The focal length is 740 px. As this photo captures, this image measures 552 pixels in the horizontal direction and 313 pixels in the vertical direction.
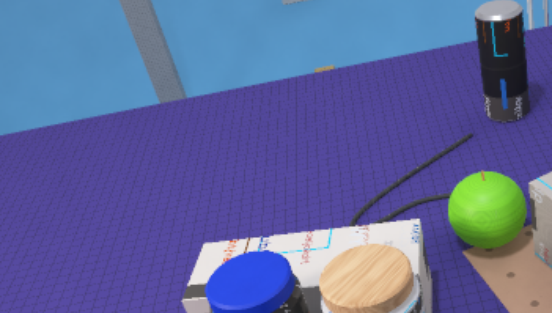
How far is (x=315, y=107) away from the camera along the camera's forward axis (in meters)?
0.99

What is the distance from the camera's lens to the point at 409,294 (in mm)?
498

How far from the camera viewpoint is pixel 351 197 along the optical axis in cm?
79.6

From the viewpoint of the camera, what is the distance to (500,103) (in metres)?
0.83

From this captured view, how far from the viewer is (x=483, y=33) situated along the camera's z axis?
79.5cm

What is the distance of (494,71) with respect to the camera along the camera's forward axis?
2.657 ft

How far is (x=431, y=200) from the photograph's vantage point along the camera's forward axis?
0.75m

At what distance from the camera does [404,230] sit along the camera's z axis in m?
0.61
